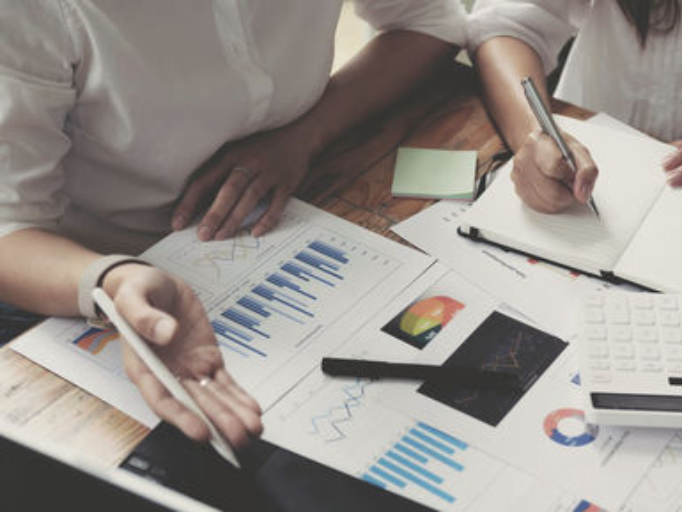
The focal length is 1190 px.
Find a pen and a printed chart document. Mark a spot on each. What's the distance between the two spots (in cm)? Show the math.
Pen: at (418, 372), depth ≈ 81.0 cm
Printed chart document: at (250, 303), depth ≈ 86.5 cm
Difference across the image ≈ 13.1 cm
Depth difference = 86.5 − 81.0 = 5.5 cm
Straight-line distance = √(difference across the image² + depth difference²) = √(13.1² + 5.5²) = 14.2 cm
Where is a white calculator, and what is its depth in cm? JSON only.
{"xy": [651, 362], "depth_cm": 80.7}
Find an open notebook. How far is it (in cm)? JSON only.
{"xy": [665, 227], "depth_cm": 91.0}
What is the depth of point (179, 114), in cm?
94.1
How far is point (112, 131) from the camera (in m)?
0.922
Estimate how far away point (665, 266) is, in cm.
87.9
